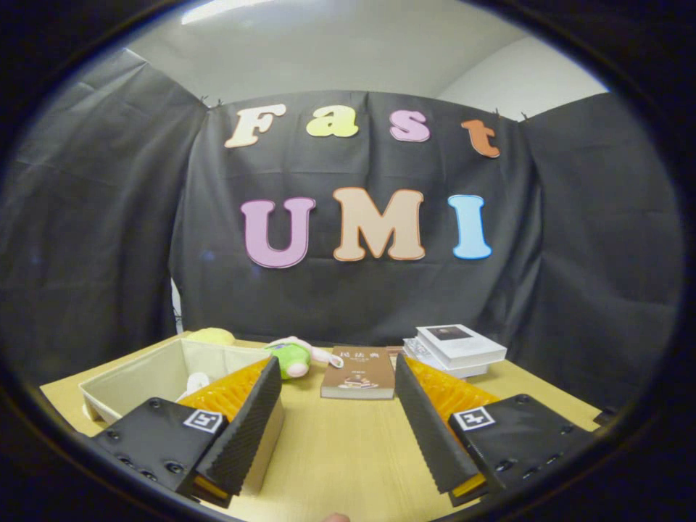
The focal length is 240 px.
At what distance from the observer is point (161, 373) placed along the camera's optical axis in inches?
10.52

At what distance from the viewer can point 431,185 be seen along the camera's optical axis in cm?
94.5

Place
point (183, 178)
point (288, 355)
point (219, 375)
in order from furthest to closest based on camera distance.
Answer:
point (183, 178)
point (288, 355)
point (219, 375)

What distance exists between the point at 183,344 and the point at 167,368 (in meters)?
0.070

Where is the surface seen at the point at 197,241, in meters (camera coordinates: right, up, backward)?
(-0.643, 0.105, -0.872)

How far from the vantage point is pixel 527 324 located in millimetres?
876

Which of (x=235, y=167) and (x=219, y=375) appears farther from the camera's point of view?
(x=235, y=167)

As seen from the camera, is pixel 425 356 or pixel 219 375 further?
pixel 425 356

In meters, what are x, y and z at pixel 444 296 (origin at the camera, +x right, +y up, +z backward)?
(0.398, -0.167, -0.916)

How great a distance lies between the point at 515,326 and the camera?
34.43 inches

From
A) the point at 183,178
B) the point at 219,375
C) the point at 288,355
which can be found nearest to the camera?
the point at 219,375

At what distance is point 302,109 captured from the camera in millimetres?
942

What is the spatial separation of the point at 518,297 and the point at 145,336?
5.436ft

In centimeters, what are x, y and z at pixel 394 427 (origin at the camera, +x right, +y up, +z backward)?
(9.1, -36.1, -33.9)

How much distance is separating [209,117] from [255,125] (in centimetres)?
30.9

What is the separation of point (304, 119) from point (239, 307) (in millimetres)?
1029

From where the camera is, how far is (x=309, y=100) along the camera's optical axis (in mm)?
948

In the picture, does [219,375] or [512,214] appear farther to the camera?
[512,214]

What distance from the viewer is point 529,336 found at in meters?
0.865

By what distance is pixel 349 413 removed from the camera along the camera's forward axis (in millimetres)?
393

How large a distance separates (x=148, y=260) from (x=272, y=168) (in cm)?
69.0

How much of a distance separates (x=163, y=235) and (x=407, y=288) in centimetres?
107.5

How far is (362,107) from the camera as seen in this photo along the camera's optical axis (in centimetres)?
95.5
